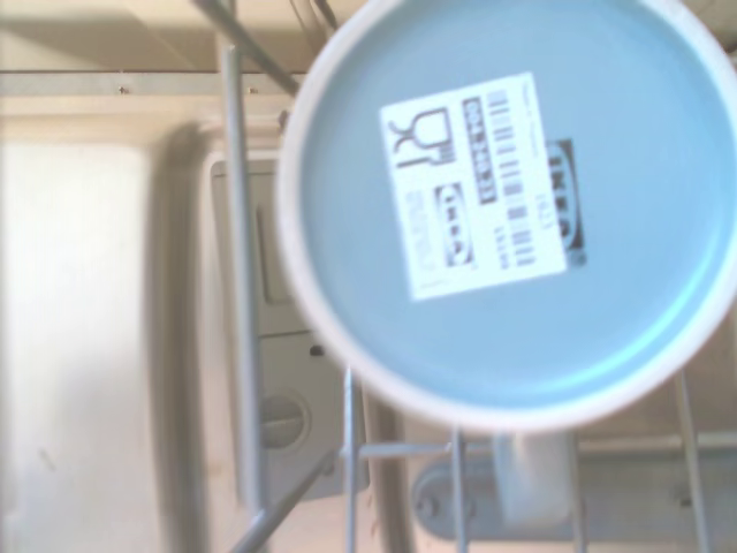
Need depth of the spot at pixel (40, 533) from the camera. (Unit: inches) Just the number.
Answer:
15.4
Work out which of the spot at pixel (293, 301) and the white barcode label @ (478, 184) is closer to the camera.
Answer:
white barcode label @ (478, 184)
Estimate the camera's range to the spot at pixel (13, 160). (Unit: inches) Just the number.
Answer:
15.5
